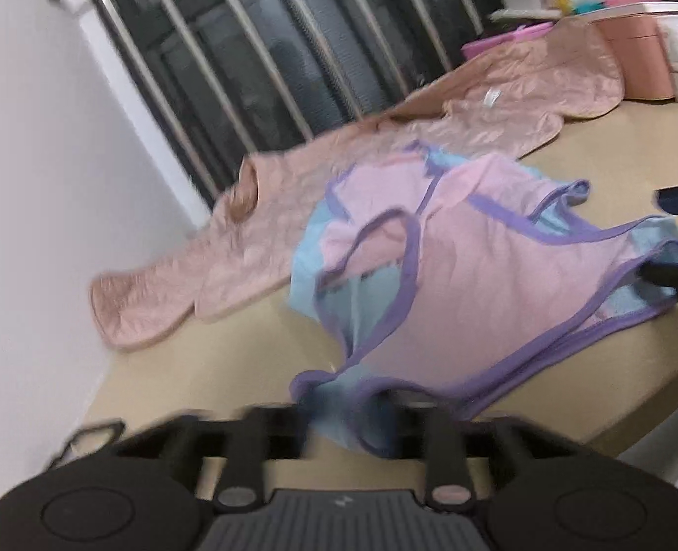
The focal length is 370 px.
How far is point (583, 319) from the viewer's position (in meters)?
0.151

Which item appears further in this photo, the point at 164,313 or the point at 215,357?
the point at 164,313

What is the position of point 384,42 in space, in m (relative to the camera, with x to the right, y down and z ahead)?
(0.102, -0.548, 0.738)

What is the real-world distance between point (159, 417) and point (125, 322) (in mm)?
286

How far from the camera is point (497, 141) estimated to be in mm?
418

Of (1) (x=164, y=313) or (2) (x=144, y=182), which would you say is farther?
(2) (x=144, y=182)

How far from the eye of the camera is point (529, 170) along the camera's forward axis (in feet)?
0.947

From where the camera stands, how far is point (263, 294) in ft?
1.207

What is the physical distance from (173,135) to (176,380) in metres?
0.763

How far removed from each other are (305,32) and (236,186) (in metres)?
0.417

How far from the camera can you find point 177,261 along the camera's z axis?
2.175ft

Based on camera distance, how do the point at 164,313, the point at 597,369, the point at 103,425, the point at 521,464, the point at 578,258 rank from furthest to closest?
the point at 164,313 > the point at 103,425 > the point at 578,258 > the point at 597,369 > the point at 521,464

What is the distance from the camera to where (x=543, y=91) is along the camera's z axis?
509 mm

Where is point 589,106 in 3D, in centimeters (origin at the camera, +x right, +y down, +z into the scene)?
(35.0, -24.6, 39.3)

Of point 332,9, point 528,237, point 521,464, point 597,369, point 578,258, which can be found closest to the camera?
point 521,464

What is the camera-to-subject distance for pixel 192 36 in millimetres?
683

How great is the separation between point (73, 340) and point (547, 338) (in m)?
0.529

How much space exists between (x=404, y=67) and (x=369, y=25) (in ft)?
0.476

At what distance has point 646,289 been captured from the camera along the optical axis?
144 mm

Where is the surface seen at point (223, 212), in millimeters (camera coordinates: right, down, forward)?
(-204, -113, 623)

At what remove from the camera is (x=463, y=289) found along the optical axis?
211 millimetres
